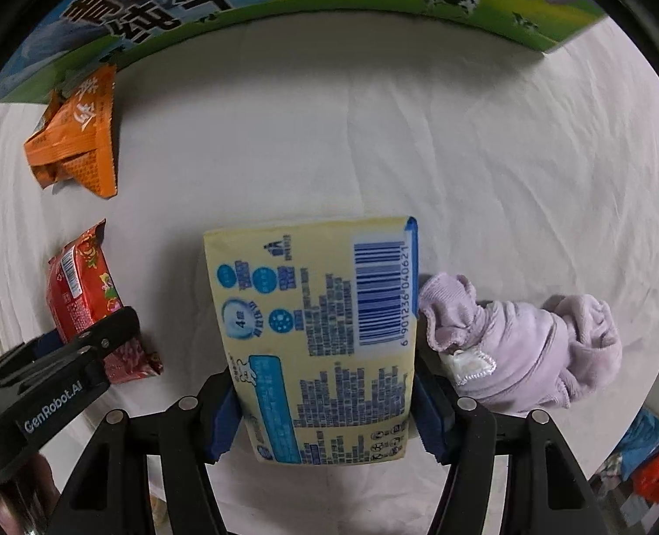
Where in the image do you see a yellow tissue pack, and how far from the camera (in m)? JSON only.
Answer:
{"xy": [320, 324], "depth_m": 0.074}

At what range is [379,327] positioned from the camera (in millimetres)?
75

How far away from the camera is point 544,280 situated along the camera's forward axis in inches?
4.32

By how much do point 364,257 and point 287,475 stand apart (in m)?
0.151

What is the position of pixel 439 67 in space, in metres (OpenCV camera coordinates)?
(0.056, -0.103, 0.100)

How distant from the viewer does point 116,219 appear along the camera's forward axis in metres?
0.119

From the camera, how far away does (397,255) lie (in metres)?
0.072

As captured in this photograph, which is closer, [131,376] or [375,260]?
[375,260]

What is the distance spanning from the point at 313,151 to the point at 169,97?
9.3 centimetres

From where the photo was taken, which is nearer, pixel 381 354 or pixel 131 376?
pixel 381 354

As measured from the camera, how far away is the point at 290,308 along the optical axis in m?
0.074

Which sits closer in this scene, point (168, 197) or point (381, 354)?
point (381, 354)

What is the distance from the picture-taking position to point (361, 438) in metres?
0.085

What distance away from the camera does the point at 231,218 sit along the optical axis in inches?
4.56

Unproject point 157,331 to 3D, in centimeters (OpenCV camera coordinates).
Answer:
(-9.7, 3.5, 12.6)

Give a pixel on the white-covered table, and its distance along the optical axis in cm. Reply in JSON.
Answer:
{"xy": [416, 136], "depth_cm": 10.7}

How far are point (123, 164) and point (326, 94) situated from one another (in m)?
0.120

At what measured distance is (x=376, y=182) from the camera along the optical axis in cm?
11.1

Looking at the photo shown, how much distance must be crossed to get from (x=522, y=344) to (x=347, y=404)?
3.25 inches

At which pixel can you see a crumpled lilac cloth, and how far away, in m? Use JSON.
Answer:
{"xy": [521, 350], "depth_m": 0.094}
